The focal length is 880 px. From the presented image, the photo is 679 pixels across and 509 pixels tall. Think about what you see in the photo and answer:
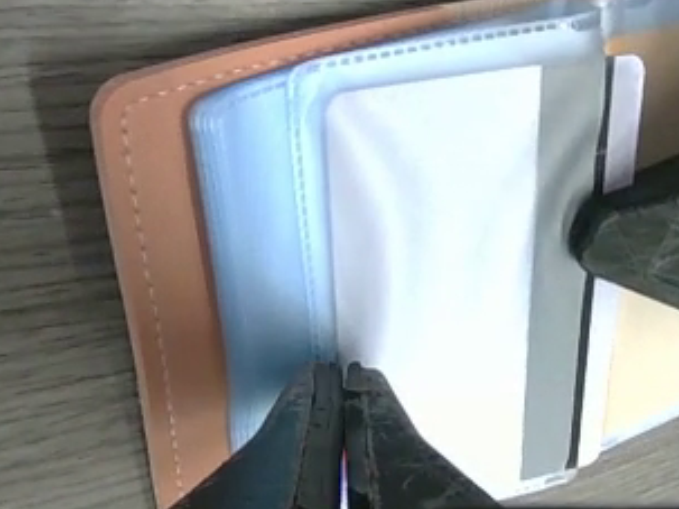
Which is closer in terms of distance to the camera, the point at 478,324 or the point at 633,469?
the point at 478,324

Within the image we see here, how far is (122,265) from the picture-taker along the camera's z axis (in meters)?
0.130

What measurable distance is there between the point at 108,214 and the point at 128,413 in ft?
0.117

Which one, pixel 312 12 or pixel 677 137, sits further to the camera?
pixel 677 137

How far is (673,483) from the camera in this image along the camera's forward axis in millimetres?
227

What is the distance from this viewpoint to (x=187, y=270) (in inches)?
5.29

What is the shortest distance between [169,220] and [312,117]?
26mm

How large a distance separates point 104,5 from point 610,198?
0.296 ft

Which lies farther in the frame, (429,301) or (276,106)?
(429,301)

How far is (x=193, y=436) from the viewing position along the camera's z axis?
0.146 metres

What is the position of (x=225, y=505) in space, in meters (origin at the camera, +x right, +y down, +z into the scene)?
(-0.011, 0.024, 0.083)

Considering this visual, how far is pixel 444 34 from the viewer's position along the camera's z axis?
13.8cm

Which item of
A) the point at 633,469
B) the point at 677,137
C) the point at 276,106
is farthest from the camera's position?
the point at 633,469

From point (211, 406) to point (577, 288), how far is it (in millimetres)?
73

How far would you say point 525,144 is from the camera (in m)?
0.150

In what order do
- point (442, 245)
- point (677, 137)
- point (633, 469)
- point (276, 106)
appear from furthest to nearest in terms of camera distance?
point (633, 469) → point (677, 137) → point (442, 245) → point (276, 106)

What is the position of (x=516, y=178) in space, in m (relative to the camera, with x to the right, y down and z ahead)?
(0.030, -0.013, 0.151)

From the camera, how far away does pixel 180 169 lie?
128 mm

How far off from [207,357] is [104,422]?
0.020m

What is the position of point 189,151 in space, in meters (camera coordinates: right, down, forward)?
(-0.022, -0.015, 0.128)

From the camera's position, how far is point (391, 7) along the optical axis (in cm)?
14.0

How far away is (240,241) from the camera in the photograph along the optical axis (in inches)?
5.29

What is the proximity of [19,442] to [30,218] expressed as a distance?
0.036 m
